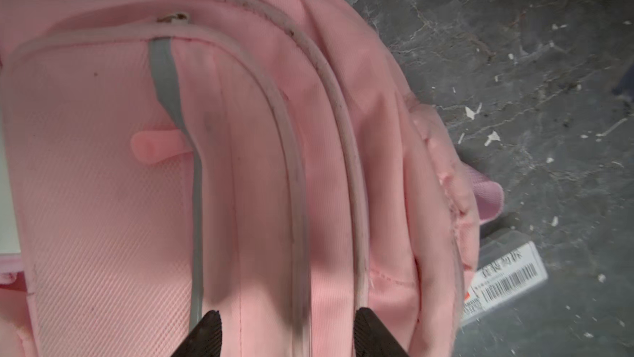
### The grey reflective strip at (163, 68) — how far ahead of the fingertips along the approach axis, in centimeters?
4.6 centimeters

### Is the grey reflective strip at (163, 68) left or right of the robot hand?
left

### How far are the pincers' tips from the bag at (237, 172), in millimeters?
63 millimeters

